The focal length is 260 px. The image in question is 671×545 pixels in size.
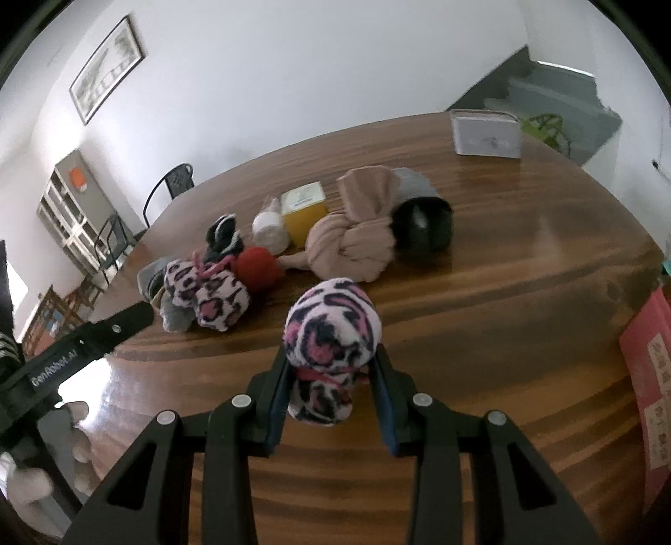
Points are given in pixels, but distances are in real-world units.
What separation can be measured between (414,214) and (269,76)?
71.87 inches

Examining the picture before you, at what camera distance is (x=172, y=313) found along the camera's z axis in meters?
0.216

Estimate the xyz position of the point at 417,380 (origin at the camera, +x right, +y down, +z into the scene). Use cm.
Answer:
(5.3, 5.7, 14.1)

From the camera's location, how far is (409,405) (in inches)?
2.96

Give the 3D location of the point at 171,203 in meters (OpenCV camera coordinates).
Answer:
(-0.504, -0.262, 0.677)

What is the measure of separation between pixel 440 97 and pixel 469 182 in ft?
5.317

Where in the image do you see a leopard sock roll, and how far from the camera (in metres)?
(331, 334), 0.091 metres

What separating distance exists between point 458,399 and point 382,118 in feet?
6.008

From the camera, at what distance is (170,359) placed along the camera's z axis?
0.720 ft

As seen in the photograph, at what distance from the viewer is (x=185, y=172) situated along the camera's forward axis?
162.4 cm

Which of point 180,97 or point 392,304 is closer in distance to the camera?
point 392,304

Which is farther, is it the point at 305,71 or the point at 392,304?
the point at 305,71

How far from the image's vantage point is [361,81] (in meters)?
1.279

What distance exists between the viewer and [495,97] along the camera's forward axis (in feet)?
3.717

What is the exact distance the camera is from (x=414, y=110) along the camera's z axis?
4.516ft

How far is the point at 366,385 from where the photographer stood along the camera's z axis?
0.150 metres

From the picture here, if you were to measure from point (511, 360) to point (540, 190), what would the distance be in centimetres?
23.1

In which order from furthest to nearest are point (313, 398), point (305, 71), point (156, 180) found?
point (156, 180)
point (305, 71)
point (313, 398)

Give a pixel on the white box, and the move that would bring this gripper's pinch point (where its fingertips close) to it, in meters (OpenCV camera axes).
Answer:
[486,134], offset (0.222, -0.254, 0.141)
